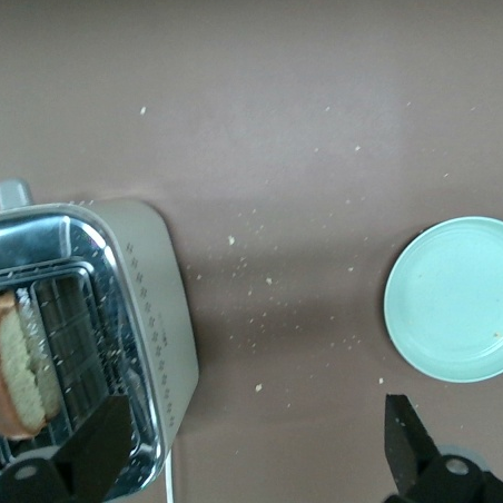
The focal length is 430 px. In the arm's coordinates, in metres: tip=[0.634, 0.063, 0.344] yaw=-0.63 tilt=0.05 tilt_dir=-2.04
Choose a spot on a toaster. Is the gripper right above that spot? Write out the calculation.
Toaster: pixel (94, 266)
Spot straight below the gripper: (275, 251)
Offset right in the image ~ -0.133 m
Offset up in the image ~ 0.022 m, after correcting for the viewing angle (in raw pixels, the point is below the landing spot)
Image right, in the arm's axes = (cos(yaw), sin(yaw)) = (cos(-0.63), sin(-0.63)) = (0.808, -0.589)
Image up, in the arm's axes = (-sin(yaw), cos(yaw)) = (0.589, 0.808)
Move = offset right * image right + offset up * image up = -0.133 * (0.808, -0.589) + 0.022 * (0.589, 0.808) = (-0.095, 0.096) m
Target = tip + move = (0.634, 0.063) + (-0.095, 0.096) = (0.539, 0.159) m
Distance to move = sqrt((-0.095)**2 + 0.096**2) = 0.135 m
Lined up (within 0.02 m)? 0.135 >= 0.02, so no
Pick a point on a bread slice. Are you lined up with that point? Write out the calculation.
Bread slice: pixel (9, 392)
Spot straight below the gripper: (275, 251)
Offset right in the image ~ -0.183 m
Offset up in the image ~ -0.059 m
Image right, in the arm's axes = (cos(yaw), sin(yaw)) = (cos(-0.63), sin(-0.63)) = (0.808, -0.589)
Image up, in the arm's axes = (-sin(yaw), cos(yaw)) = (0.589, 0.808)
Move = offset right * image right + offset up * image up = -0.183 * (0.808, -0.589) + (-0.059) * (0.589, 0.808) = (-0.183, 0.060) m
Target = tip + move = (0.634, 0.063) + (-0.183, 0.060) = (0.451, 0.123) m
Distance to move = sqrt((-0.183)**2 + 0.060**2) = 0.193 m
Lined up (within 0.02 m)? 0.193 >= 0.02, so no
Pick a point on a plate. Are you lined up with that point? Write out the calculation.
Plate: pixel (469, 288)
Spot straight below the gripper: (275, 251)
Offset right in the image ~ 0.233 m
Offset up in the image ~ -0.049 m
Image right, in the arm's axes = (cos(yaw), sin(yaw)) = (cos(-0.63), sin(-0.63)) = (0.808, -0.589)
Image up, in the arm's axes = (-sin(yaw), cos(yaw)) = (0.589, 0.808)
Move = offset right * image right + offset up * image up = 0.233 * (0.808, -0.589) + (-0.049) * (0.589, 0.808) = (0.159, -0.177) m
Target = tip + move = (0.634, 0.063) + (0.159, -0.177) = (0.793, -0.114) m
Distance to move = sqrt(0.159**2 + (-0.177)**2) = 0.238 m
Lined up (within 0.02 m)? 0.238 >= 0.02, so no
